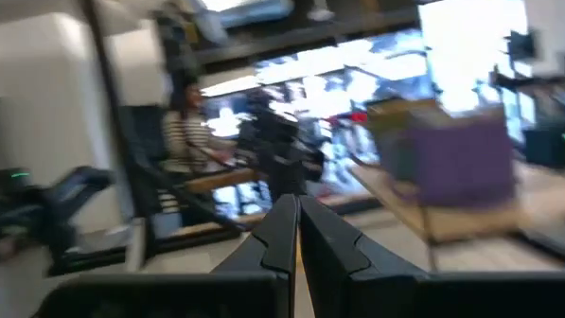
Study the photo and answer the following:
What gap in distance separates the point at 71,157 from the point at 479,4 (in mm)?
5628

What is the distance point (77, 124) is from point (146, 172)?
3.837m

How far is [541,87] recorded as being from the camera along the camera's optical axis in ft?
11.998

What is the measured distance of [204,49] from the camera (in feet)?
15.055

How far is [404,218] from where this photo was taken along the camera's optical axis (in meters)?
0.338

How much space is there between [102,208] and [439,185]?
4.695 meters

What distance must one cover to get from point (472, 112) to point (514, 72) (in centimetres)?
461.7

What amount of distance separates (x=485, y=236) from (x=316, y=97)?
14.679 ft

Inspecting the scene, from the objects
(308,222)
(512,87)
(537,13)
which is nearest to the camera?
(308,222)

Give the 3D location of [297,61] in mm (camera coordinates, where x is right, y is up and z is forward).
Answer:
(223, 1456, 4571)

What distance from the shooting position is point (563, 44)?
3392 millimetres

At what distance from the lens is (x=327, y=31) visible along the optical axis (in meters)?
4.492

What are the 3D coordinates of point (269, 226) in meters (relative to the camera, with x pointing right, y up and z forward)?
(-0.003, -0.017, 0.078)

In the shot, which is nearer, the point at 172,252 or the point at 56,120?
the point at 172,252

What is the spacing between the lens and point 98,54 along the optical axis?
29.44 inches

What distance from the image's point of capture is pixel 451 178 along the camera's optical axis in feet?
1.052

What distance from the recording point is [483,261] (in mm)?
479

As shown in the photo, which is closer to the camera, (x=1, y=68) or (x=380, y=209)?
(x=380, y=209)

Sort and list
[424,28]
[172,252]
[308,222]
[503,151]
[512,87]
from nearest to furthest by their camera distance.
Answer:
[308,222], [503,151], [172,252], [512,87], [424,28]

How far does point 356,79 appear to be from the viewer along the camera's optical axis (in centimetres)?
457.8

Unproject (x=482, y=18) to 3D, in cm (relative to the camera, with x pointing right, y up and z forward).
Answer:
(259.3, 182.7, 400.2)

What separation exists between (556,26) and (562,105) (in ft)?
2.841
